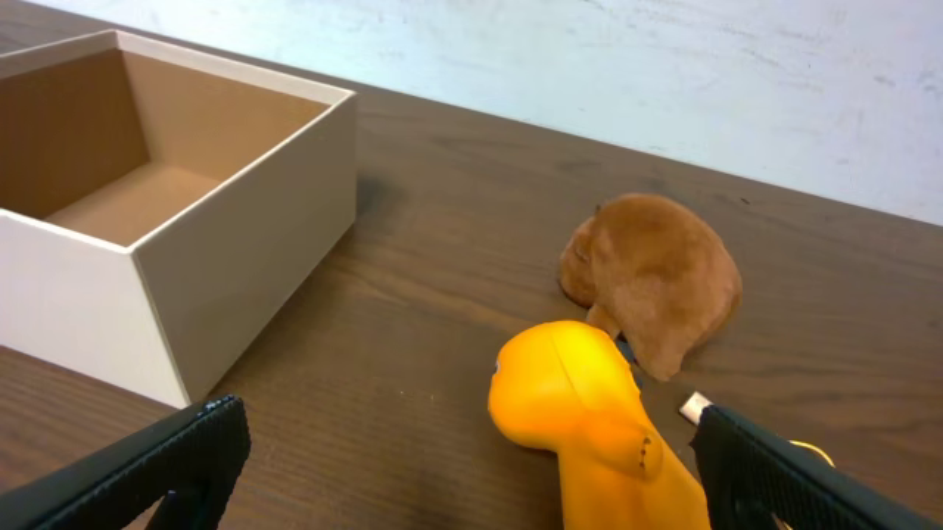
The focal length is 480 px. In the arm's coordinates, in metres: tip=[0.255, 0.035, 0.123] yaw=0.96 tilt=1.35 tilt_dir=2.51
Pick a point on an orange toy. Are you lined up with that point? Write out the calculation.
Orange toy: at (590, 420)
Spot straight below the gripper: below the image
Gap right in the image ≈ 0.057 m
Gap up in the image ≈ 0.060 m
Image right, in the arm's axes = (cos(yaw), sin(yaw)) = (cos(0.96), sin(0.96)) = (0.574, 0.819)
Image up, in the arm's axes = (-sin(yaw), cos(yaw)) = (-0.819, 0.574)
Move = gap right × image right + gap up × image up = 0.057 × (0.574, 0.819) + 0.060 × (-0.819, 0.574) = (-0.016, 0.081) m
New position = tip + move = (0.255, 0.035) + (-0.016, 0.081) = (0.239, 0.116) m
Distance to move = √((-0.016)² + 0.081²) = 0.083 m
Lined up (within 0.02 m)? 0.083 ≥ 0.02, so no
